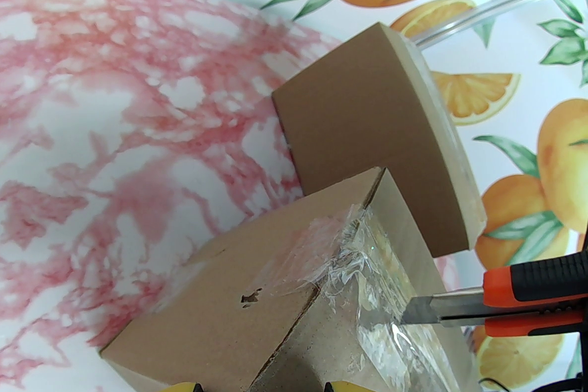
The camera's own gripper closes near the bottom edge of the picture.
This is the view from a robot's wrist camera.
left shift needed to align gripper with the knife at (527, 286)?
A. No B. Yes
A
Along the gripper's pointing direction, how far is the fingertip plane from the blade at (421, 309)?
2.9 cm
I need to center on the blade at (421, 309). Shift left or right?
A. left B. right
B
